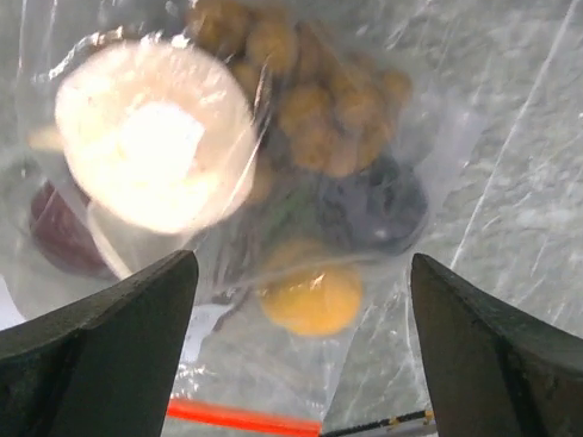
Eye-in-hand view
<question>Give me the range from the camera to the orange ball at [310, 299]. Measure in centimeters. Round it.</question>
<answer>26 cm</answer>
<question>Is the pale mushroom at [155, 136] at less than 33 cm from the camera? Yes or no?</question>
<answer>Yes</answer>
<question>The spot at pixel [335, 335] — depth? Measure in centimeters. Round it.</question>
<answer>35 cm</answer>
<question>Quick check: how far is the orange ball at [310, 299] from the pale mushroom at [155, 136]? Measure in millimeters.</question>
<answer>129 mm</answer>
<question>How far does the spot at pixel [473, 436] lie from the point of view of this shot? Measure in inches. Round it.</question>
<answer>4 in</answer>
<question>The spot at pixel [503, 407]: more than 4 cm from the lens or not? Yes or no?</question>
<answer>Yes</answer>
